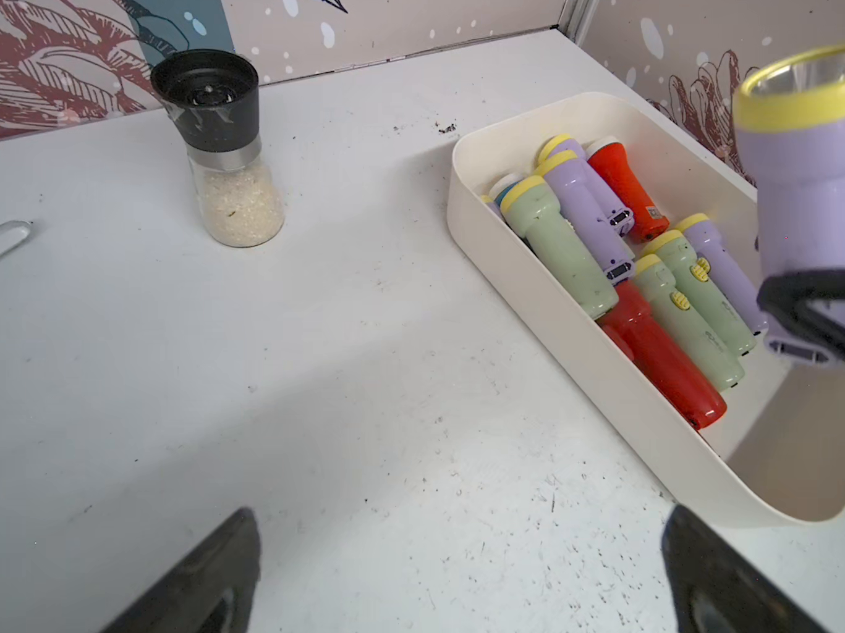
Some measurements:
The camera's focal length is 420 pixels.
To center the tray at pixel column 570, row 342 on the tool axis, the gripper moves 8.5 cm right and 8.9 cm down.
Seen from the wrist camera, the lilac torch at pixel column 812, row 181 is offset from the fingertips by 12.7 cm right.
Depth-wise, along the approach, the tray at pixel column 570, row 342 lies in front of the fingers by 20.2 cm.
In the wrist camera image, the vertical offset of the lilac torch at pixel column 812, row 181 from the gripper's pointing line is 5.3 cm up.
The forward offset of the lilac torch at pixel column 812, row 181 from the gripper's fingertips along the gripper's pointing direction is 8.6 cm.
